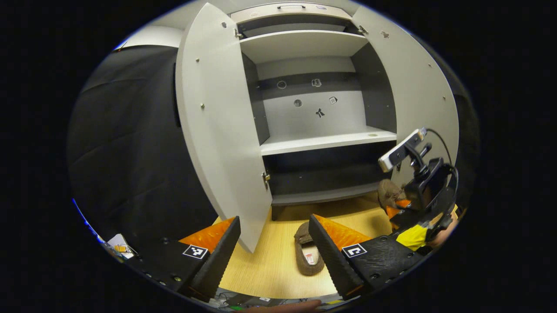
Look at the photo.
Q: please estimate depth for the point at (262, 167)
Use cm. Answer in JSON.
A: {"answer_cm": 40.6}
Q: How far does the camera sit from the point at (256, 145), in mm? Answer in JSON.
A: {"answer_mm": 384}
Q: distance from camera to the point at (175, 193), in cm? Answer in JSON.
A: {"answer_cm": 59.7}
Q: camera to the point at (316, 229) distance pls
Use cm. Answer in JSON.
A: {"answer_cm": 11.3}
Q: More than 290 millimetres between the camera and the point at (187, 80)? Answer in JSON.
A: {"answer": false}
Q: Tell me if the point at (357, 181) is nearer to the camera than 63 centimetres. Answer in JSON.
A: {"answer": true}
